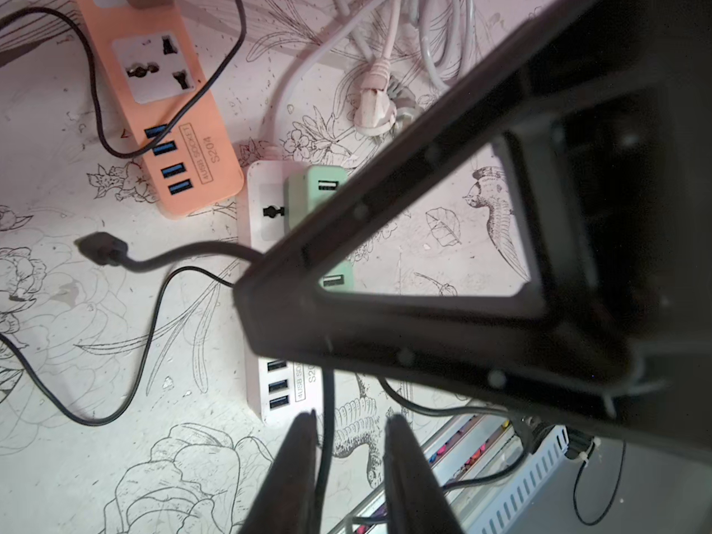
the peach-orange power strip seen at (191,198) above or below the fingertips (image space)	above
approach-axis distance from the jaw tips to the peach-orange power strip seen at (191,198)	14 centimetres
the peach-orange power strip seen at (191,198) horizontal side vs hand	left
